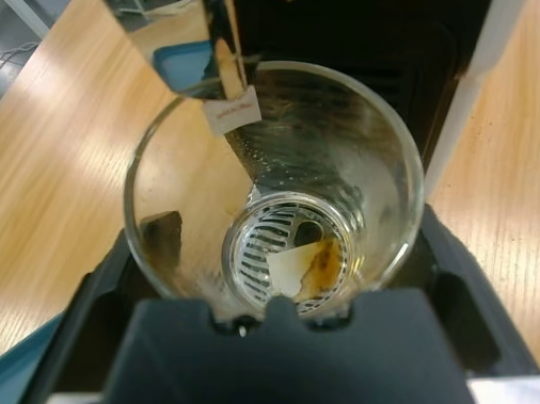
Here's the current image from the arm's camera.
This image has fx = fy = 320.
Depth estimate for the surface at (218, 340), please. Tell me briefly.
Somewhere near 1.9in.

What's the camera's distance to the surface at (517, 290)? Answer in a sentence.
The camera is 5.8in from the surface at (517, 290).

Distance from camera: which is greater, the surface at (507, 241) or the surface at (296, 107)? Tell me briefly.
Looks like the surface at (507, 241).

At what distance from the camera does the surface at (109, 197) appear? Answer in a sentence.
It's 9.6in away.

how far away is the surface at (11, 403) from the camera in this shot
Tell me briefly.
Looks like 7.4in.

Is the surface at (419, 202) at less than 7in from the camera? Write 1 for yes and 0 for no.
1

